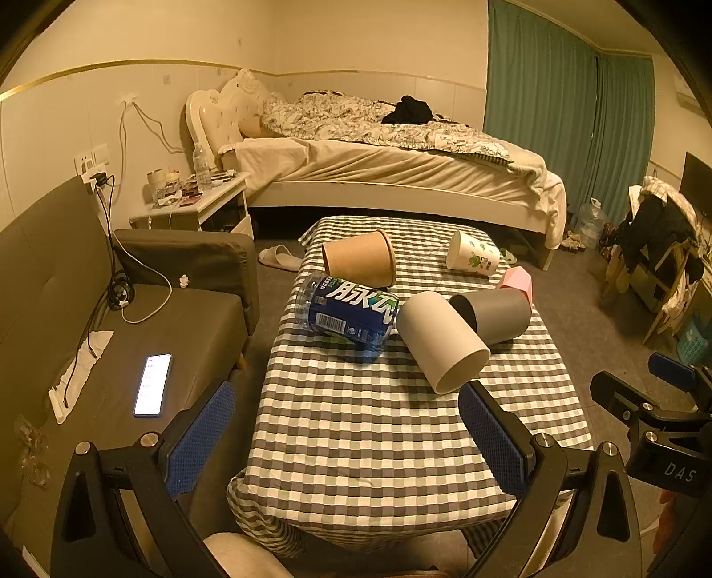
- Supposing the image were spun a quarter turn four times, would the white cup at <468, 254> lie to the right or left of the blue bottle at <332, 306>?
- right
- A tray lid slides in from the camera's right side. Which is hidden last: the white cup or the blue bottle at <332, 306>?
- the blue bottle
